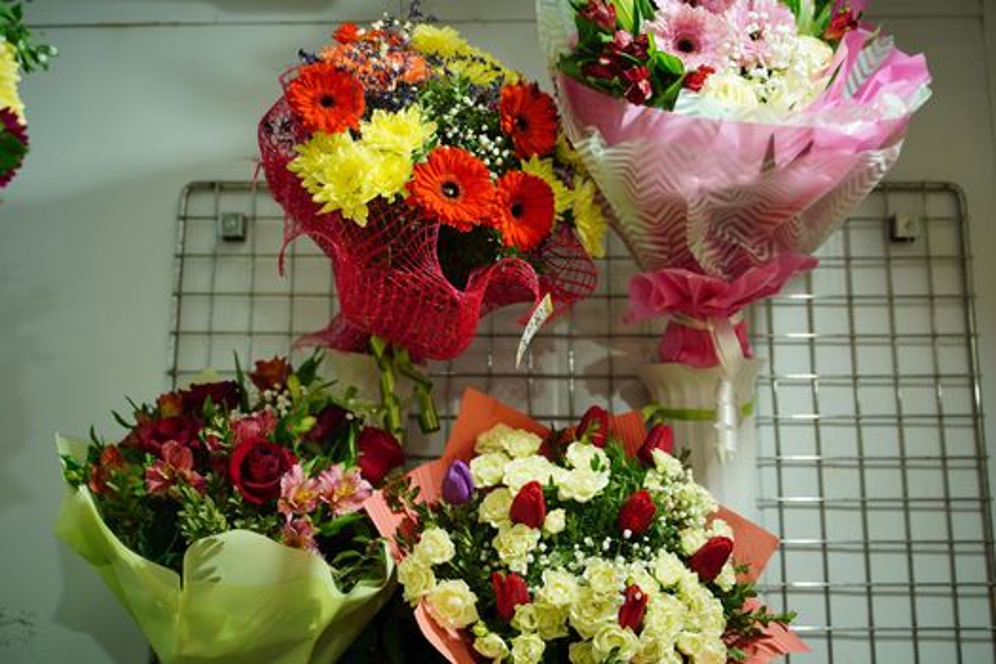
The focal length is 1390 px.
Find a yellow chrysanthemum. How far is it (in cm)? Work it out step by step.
Location: (589, 217)
Edges: (581, 177), (596, 257)
Apparent span = sqrt((596 - 581)**2 + (257 - 177)**2) = 81 px
Real span ~ 8.7 cm
Distance = focal length * real span / apparent span = 1390 * 8.7 / 81 = 149.3 cm
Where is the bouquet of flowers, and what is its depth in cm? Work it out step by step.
Location: (427, 186)
Edges: (302, 54), (553, 304)
Apparent span = sqrt((553 - 302)**2 + (304 - 54)**2) = 354 px
Real span ~ 36.6 cm
Distance = focal length * real span / apparent span = 1390 * 36.6 / 354 = 143.7 cm
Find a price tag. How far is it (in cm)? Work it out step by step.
Location: (534, 325)
Edges: (516, 367), (549, 295)
Apparent span = sqrt((549 - 516)**2 + (367 - 295)**2) = 79 px
Real span ~ 8.2 cm
Distance = focal length * real span / apparent span = 1390 * 8.2 / 79 = 144.3 cm
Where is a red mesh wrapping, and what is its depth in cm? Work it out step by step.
Location: (406, 266)
Edges: (270, 190), (570, 304)
Apparent span = sqrt((570 - 270)**2 + (304 - 190)**2) = 321 px
Real span ~ 33.2 cm
Distance = focal length * real span / apparent span = 1390 * 33.2 / 321 = 143.8 cm
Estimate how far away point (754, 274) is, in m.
1.43
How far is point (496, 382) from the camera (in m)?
1.68
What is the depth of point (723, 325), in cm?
150.1
